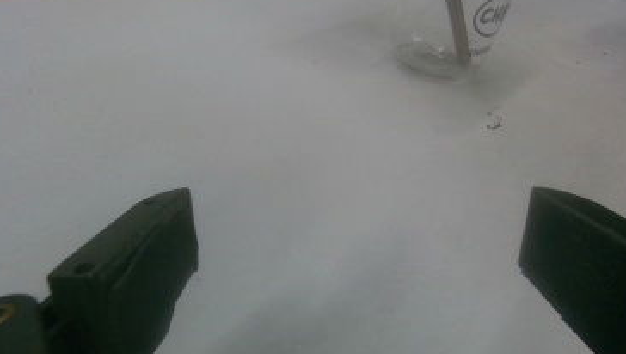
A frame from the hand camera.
* **the stick at (454, 16) range from camera:** 23 cm
* **which farther the surface at (468, 232) vs the surface at (554, 342):** the surface at (468, 232)
* **deeper object, the surface at (95, 145) vs the surface at (150, 284):** the surface at (95, 145)
